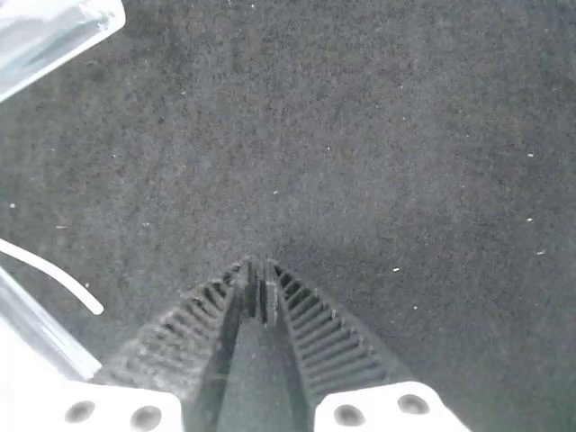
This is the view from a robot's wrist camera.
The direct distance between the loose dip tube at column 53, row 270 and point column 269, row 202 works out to 7.7 cm.
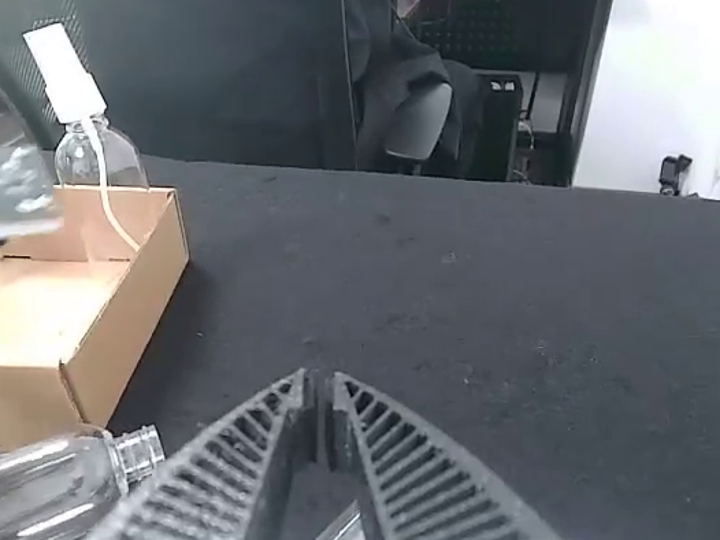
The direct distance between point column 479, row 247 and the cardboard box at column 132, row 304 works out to 19.7 cm.
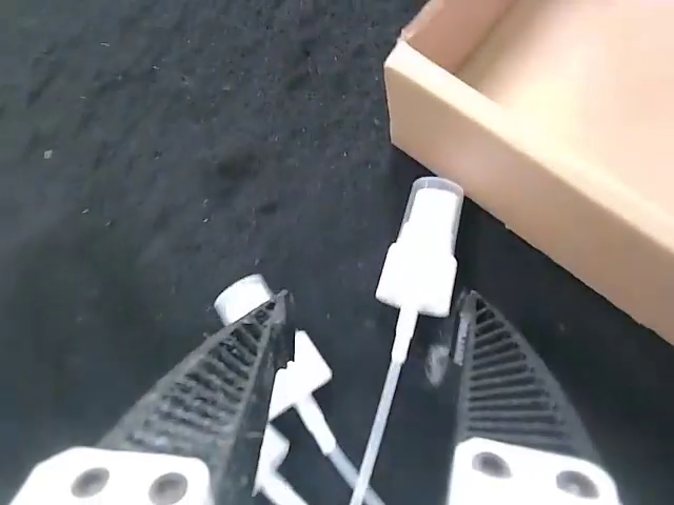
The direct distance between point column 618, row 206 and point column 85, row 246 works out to 19.0 cm.
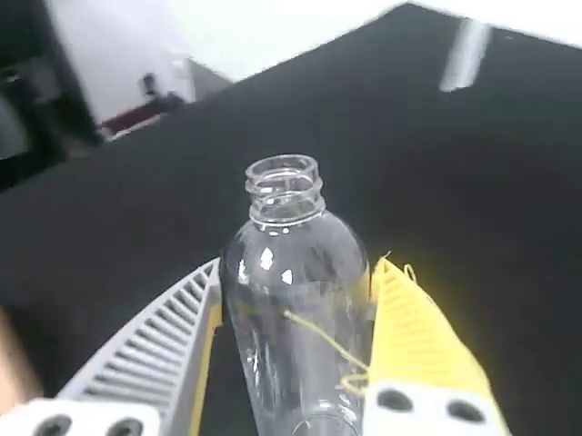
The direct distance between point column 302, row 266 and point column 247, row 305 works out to 2.0 cm.
